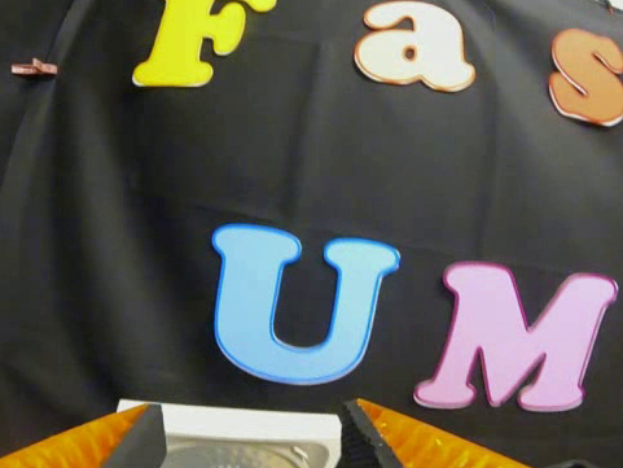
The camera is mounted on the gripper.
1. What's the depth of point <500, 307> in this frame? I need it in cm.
Around 65.8 cm
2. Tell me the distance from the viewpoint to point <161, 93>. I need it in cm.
Around 74.3 cm
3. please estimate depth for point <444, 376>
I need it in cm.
Around 65.8 cm
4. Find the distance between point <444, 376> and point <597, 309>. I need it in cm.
Around 32.0 cm
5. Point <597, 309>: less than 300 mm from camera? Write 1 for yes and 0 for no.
0
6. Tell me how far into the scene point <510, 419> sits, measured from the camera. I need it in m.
Around 0.630 m
